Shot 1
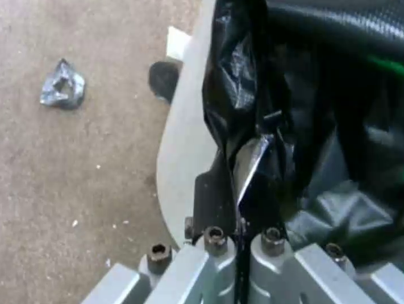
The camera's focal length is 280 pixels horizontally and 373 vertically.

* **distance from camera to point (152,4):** 0.50 m.
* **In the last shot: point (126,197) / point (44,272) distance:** 0.11 m.
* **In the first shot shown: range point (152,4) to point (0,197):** 0.33 m.
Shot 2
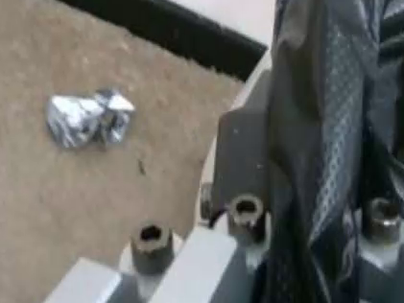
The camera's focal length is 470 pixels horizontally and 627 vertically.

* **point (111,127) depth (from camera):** 0.54 m.
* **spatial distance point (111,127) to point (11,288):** 0.16 m.
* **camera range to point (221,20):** 0.58 m.
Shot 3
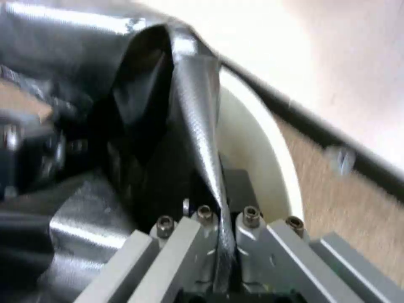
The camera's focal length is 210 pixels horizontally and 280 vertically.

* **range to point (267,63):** 0.47 m.
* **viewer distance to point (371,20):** 0.32 m.
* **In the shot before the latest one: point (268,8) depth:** 0.56 m.
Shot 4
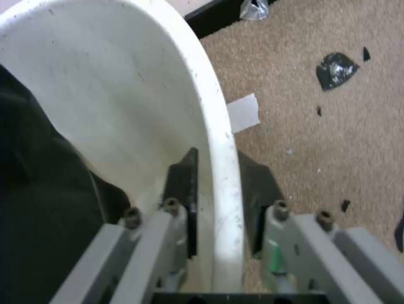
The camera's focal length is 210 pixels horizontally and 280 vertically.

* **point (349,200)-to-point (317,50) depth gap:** 0.08 m.
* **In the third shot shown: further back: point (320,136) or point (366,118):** Point (320,136).
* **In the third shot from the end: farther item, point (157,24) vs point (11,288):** Point (157,24).
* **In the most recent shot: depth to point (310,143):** 0.32 m.
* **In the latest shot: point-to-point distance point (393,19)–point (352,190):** 0.23 m.
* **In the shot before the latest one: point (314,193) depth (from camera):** 0.44 m.
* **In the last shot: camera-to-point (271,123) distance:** 0.35 m.
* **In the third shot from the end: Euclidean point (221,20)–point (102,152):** 0.19 m.
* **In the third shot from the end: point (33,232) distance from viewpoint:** 0.47 m.
